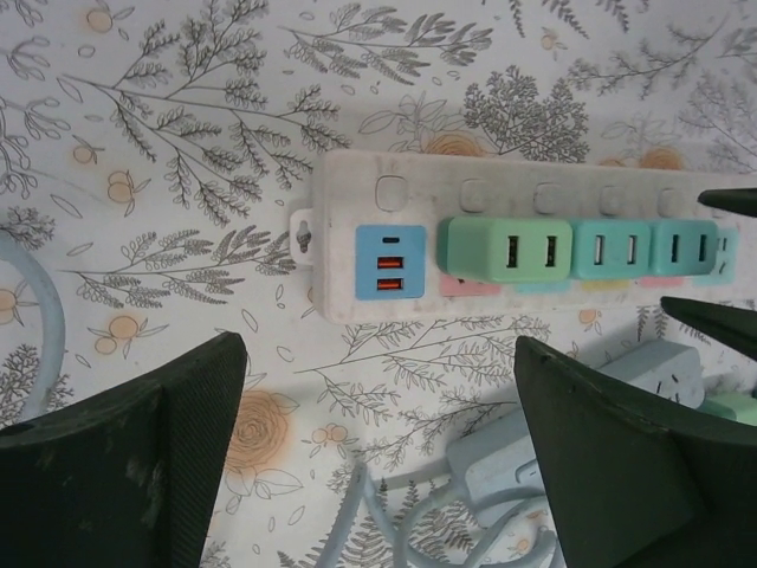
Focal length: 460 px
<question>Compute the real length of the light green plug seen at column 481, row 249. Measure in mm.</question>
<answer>approximately 57 mm</answer>
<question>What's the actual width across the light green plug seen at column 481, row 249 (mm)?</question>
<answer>approximately 25 mm</answer>
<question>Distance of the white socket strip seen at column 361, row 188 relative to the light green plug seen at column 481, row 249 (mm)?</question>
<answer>approximately 60 mm</answer>
